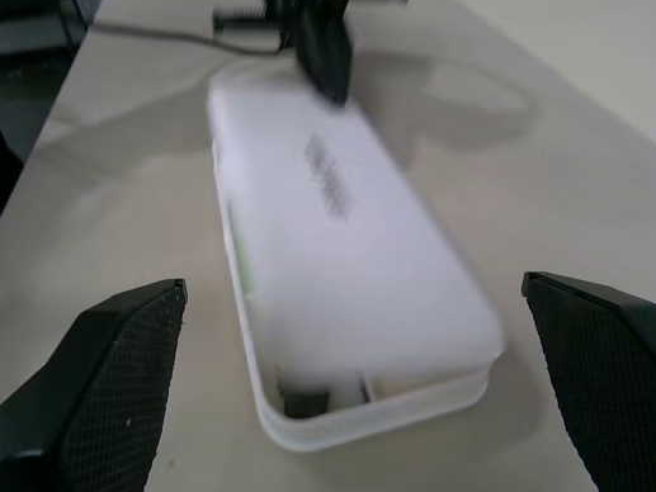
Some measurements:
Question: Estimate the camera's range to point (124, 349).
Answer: About 7.1cm.

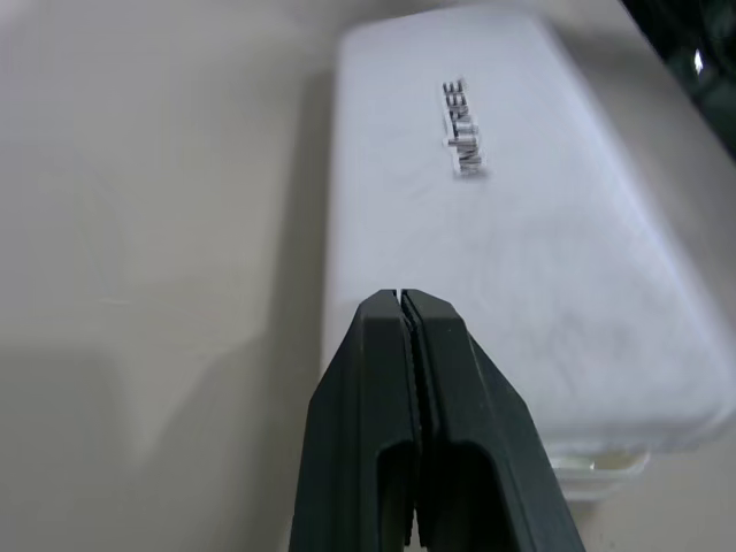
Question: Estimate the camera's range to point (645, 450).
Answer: About 8.9cm.

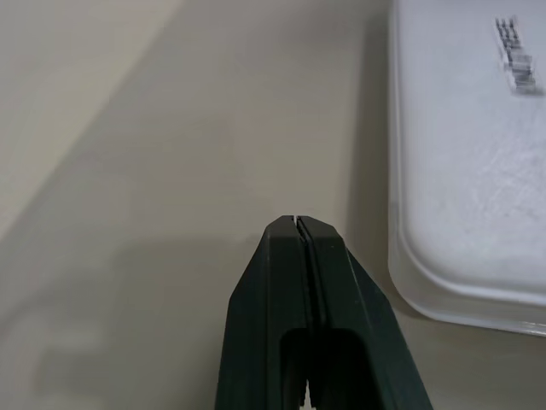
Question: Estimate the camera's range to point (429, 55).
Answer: About 12.5cm.

